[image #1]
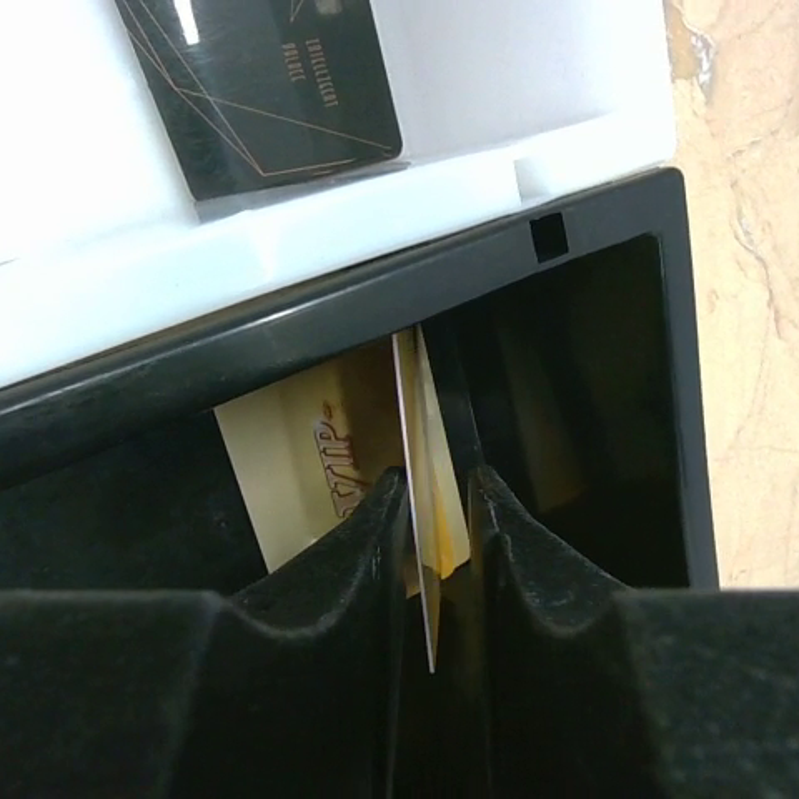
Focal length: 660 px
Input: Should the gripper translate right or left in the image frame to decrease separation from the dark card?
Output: left
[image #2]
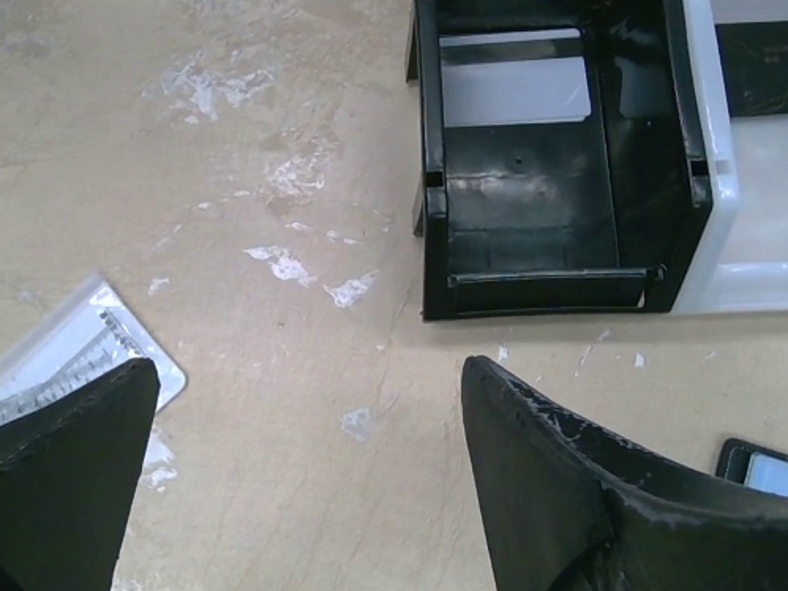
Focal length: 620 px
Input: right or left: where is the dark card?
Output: right
